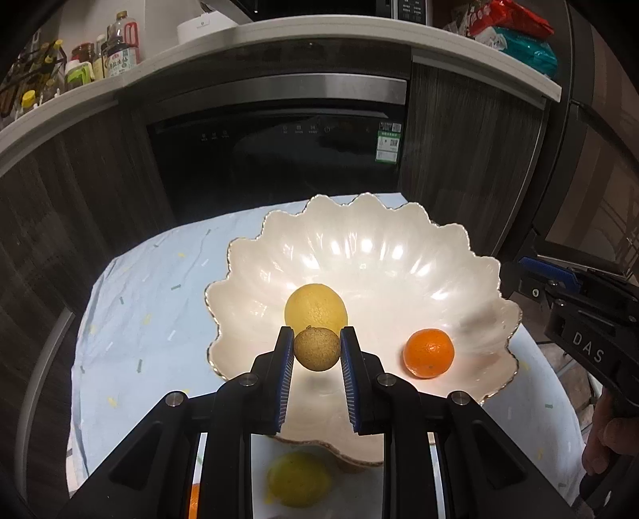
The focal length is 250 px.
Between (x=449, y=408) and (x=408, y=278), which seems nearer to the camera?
(x=449, y=408)

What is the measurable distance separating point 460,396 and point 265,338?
18.0cm

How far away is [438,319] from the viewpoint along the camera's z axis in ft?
0.767

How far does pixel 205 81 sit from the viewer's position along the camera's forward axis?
341mm

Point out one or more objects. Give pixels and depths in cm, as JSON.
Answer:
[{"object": "pale blue cloth", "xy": [152, 304], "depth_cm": 25.6}, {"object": "yellow lemon", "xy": [316, 306], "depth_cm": 19.3}, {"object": "mandarin", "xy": [428, 352], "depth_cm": 17.3}, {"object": "scalloped white bowl", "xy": [399, 240], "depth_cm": 28.8}]

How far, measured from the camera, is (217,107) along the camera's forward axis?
38.7cm

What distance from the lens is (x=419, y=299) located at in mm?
256

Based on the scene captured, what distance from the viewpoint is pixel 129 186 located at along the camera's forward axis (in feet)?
1.493

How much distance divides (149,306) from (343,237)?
0.260m

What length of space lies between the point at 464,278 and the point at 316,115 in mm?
375

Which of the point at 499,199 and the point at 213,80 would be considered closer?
the point at 213,80

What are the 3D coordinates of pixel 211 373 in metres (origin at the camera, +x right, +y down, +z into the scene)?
(-0.099, 0.097, 0.205)

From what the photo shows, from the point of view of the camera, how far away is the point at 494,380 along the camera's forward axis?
0.136m

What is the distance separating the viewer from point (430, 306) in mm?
248

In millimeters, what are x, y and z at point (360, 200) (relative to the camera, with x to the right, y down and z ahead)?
(55, -89, 292)

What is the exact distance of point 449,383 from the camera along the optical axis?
0.177 meters

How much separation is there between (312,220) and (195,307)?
17.2cm

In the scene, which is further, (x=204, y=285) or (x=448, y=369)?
(x=204, y=285)
